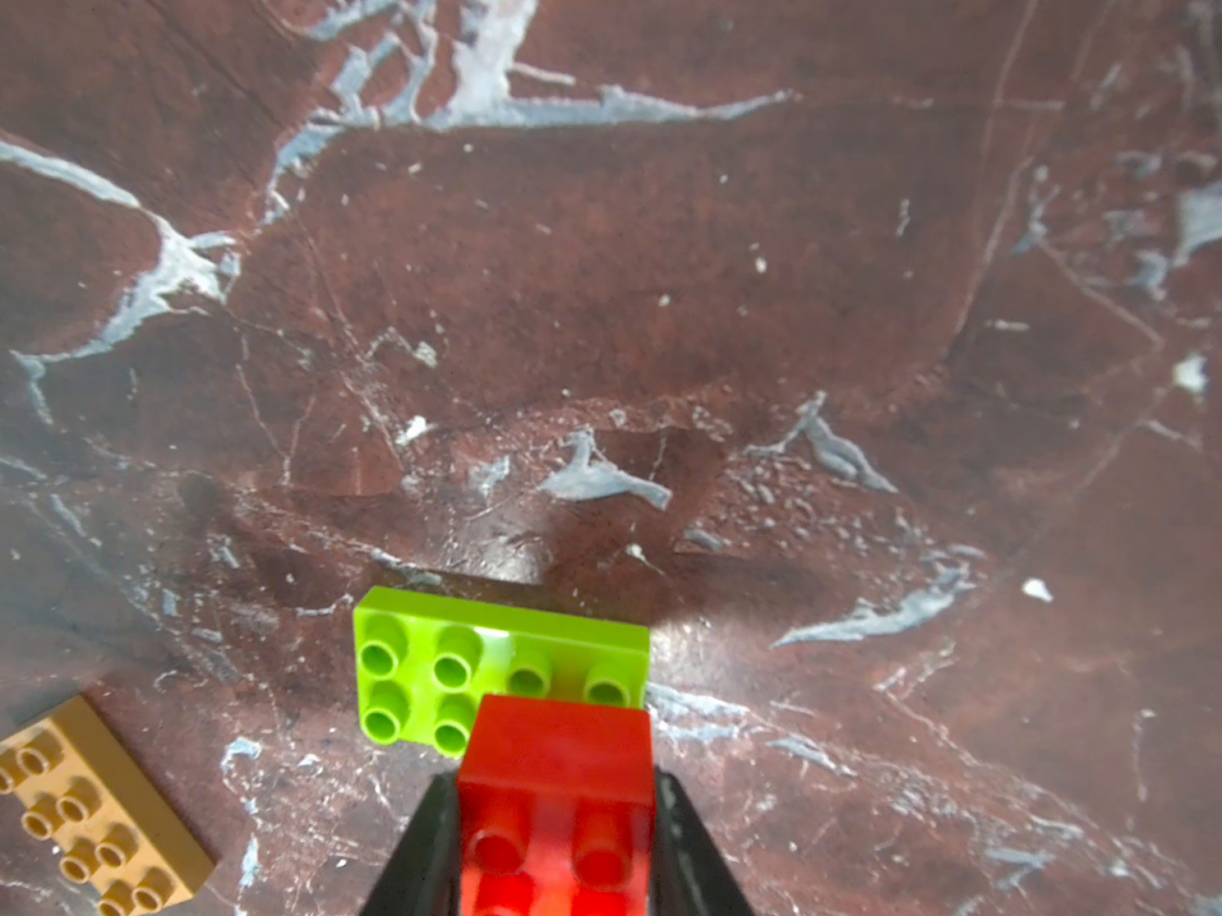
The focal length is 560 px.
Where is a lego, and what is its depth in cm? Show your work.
Position in the image: (84, 792)
Endpoints: (24, 729), (166, 906)
Span in the image = sqrt((166 - 24)^2 + (906 - 729)^2) = 227 px
Actual span: about 6.1 cm
Distance from the camera = focal length * actual span / span in the image = 560 * 6.1 / 227 = 15.0 cm
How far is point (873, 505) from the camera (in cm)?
10.5
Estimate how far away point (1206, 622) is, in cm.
10.2
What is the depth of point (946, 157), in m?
0.087
